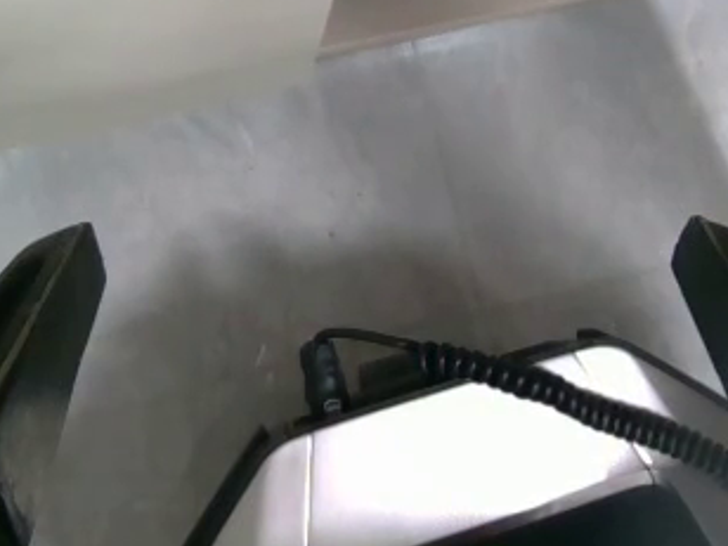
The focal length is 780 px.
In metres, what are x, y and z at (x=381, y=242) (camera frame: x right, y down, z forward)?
(0.016, -0.028, 0.718)

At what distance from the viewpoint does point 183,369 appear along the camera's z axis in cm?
67.9

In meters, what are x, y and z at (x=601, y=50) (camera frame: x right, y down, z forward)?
(0.233, -0.218, 0.769)

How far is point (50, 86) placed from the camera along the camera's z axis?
1.543ft

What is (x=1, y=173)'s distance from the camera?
2.139ft

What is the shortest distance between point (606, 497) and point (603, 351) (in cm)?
9.3

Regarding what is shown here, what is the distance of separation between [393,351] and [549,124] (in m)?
0.36

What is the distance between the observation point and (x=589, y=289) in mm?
752

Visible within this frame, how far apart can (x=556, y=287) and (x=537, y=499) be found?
0.30m

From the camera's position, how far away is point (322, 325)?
0.70 m

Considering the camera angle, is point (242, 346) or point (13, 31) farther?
point (242, 346)

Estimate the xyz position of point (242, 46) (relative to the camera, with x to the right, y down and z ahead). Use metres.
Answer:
(-0.079, -0.146, 0.498)

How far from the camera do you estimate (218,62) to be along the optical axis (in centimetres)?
52.3

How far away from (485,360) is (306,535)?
0.15 m

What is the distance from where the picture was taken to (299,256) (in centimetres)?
70.3

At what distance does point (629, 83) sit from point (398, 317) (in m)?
0.33

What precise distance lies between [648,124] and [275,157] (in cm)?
37.0

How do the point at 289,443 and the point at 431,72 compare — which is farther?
the point at 431,72

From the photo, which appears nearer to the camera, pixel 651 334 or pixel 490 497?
pixel 490 497

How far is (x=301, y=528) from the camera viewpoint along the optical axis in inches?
18.11

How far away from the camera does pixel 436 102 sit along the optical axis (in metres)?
0.74
